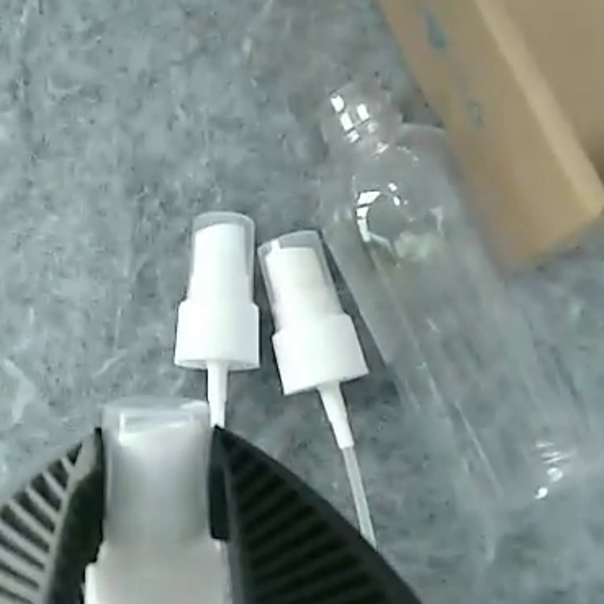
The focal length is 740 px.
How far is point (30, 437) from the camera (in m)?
0.24
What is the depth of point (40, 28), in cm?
25.4
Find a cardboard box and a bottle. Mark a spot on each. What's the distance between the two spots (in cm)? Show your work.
Cardboard box: pixel (572, 89), depth ≈ 22.7 cm
Bottle: pixel (500, 410), depth ≈ 21.2 cm
Offset in the image plane ≈ 10.2 cm
Depth offset = 22.7 - 21.2 = 1.5 cm
Straight-line distance = √(offset in the image plane² + depth offset²) = √(10.2² + 1.5²) = 10.3 cm
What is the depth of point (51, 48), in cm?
25.2
